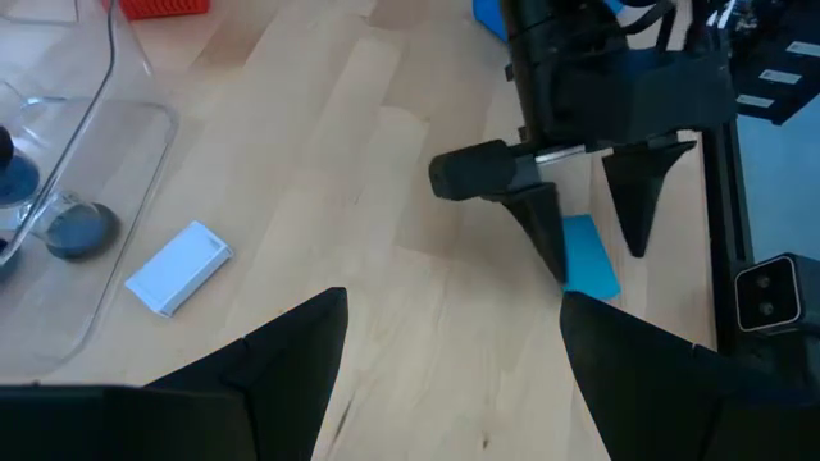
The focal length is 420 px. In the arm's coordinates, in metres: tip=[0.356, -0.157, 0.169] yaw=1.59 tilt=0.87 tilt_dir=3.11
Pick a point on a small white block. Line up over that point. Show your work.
Small white block: at (163, 283)
Going straight down, the gripper lands at: (413, 400)
Gap right in the picture ≈ -0.169 m
Gap up in the picture ≈ 0.069 m
Picture right, in the arm's axes = (cos(yaw), sin(yaw)) = (cos(1.59), sin(1.59)) = (-0.019, 1.000)
Picture up, in the arm's axes = (-sin(yaw), cos(yaw)) = (-1.000, -0.019)
Move = gap right · picture right + gap up · picture up = -0.169 · (-0.019, 1.000) + 0.069 · (-1.000, -0.019) = (-0.066, -0.170) m
Goal = tip + move = (0.356, -0.157) + (-0.066, -0.170) = (0.290, -0.327) m
Distance to move = √((-0.066)² + (-0.170)²) = 0.182 m
Already lined up (within 0.02 m)? 0.182 ≥ 0.02, so no
